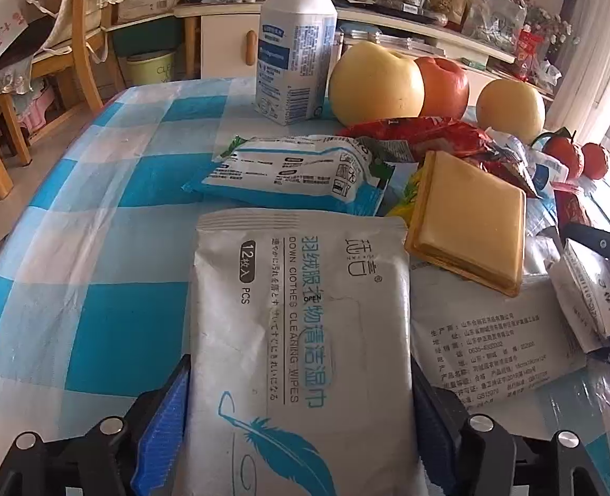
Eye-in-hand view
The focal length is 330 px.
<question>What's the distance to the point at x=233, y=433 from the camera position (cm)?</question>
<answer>8.6 centimeters.</answer>
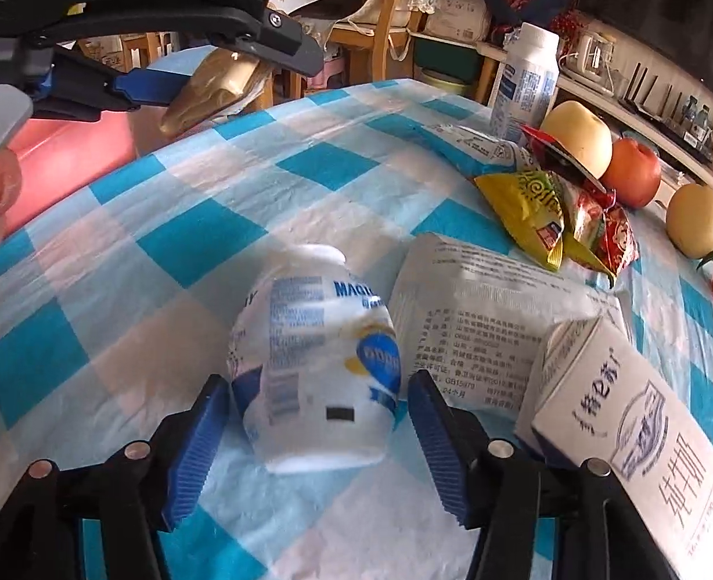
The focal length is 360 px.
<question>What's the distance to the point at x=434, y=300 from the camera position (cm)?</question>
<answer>15.1 centimeters.</answer>
